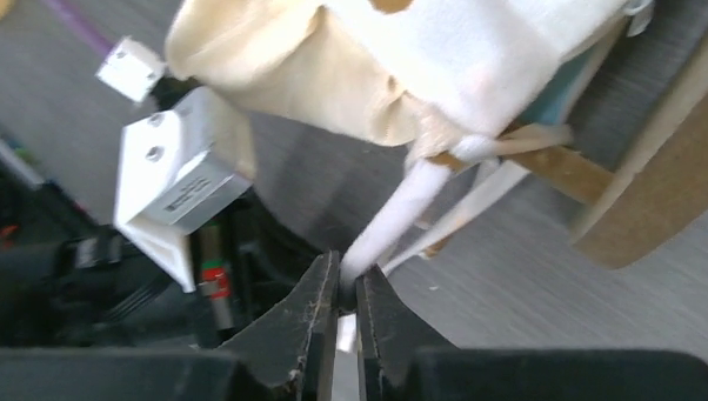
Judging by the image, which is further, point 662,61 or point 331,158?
point 331,158

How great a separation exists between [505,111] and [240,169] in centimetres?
9.3

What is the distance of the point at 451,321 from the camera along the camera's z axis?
0.996 feet

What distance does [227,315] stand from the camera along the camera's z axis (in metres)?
0.22

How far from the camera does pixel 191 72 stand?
20.4 centimetres

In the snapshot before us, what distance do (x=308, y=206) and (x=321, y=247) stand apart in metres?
0.03

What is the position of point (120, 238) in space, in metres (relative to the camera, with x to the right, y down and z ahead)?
(-0.110, 0.018, 0.240)

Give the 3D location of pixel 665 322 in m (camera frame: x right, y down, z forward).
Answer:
(0.162, 0.064, 0.261)

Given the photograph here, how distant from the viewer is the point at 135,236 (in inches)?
7.21

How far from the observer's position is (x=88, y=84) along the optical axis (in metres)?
0.42

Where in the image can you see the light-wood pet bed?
(701,125)

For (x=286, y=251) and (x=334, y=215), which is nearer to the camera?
(x=286, y=251)

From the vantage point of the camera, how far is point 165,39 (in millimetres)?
388

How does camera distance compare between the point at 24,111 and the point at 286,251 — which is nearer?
the point at 286,251

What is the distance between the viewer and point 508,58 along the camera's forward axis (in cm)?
14.9

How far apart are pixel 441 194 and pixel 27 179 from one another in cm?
36.2

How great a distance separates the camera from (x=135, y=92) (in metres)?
0.20

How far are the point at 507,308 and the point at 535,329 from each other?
1.9 centimetres
